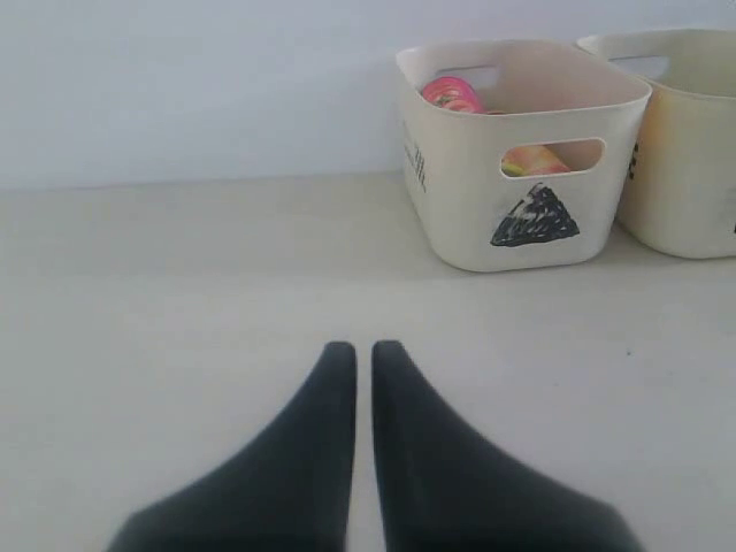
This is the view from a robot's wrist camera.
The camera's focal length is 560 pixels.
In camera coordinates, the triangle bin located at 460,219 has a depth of 445 mm.
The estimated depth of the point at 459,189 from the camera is 430 mm.
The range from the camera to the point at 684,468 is 308 mm.
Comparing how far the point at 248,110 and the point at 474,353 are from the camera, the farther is the point at 248,110.
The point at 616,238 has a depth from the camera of 520 mm.
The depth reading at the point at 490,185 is 420 mm.
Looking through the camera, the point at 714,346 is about 391 mm away.
